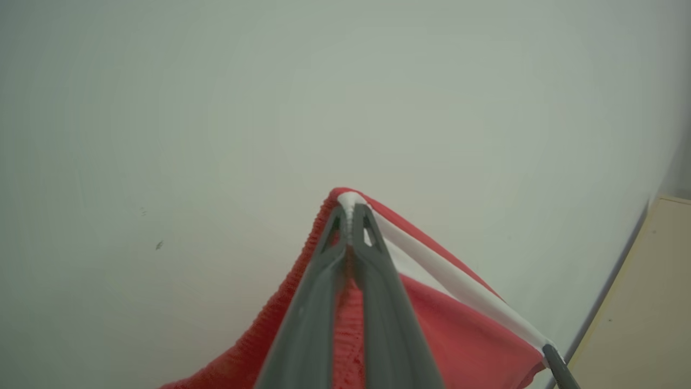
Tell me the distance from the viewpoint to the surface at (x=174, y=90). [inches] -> About 8.9 in.
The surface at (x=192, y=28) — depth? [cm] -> About 22.4 cm.
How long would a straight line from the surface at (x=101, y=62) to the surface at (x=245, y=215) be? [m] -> About 0.176 m.
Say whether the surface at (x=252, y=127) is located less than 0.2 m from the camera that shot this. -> No.
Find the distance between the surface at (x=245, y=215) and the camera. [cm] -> About 28.4 cm.
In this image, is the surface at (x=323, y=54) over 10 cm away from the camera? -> Yes.
